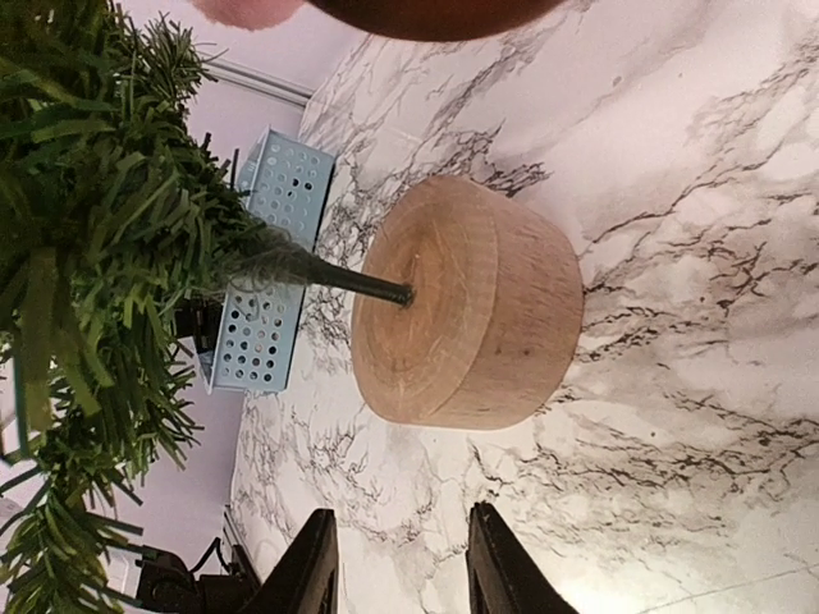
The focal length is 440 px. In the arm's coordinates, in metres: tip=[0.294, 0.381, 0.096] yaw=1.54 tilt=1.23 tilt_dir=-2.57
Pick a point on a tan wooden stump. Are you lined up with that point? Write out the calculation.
Tan wooden stump: pixel (476, 354)
Going straight down, the gripper lands at: (604, 500)
Error right in the picture ≈ -0.012 m
Error up in the picture ≈ 0.053 m
Picture right, in the arm's axes = (cos(yaw), sin(yaw)) = (cos(1.54), sin(1.54)) = (0.031, 1.000)
Picture up, in the arm's axes = (-sin(yaw), cos(yaw)) = (-1.000, 0.031)
Move = error right * picture right + error up * picture up = -0.012 * (0.031, 1.000) + 0.053 * (-1.000, 0.031) = (-0.053, -0.010) m
Target = tip + move = (0.294, 0.381) + (-0.053, -0.010) = (0.241, 0.371) m
Length of the move = sqrt((-0.053)^2 + (-0.010)^2) = 0.054 m
Lined up (within 0.02 m)? 0.054 >= 0.02, so no
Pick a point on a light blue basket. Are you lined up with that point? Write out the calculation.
Light blue basket: pixel (286, 175)
Going straight down, the gripper lands at: (604, 500)
Error right in the picture ≈ -0.262 m
Error up in the picture ≈ 0.317 m
Picture right, in the arm's axes = (cos(yaw), sin(yaw)) = (cos(1.54), sin(1.54)) = (0.031, 1.000)
Picture up, in the arm's axes = (-sin(yaw), cos(yaw)) = (-1.000, 0.031)
Move = error right * picture right + error up * picture up = -0.262 * (0.031, 1.000) + 0.317 * (-1.000, 0.031) = (-0.325, -0.252) m
Target = tip + move = (0.294, 0.381) + (-0.325, -0.252) = (-0.031, 0.129) m
Length of the move = sqrt((-0.325)^2 + (-0.252)^2) = 0.411 m
Lined up (within 0.02 m)? 0.411 >= 0.02, so no
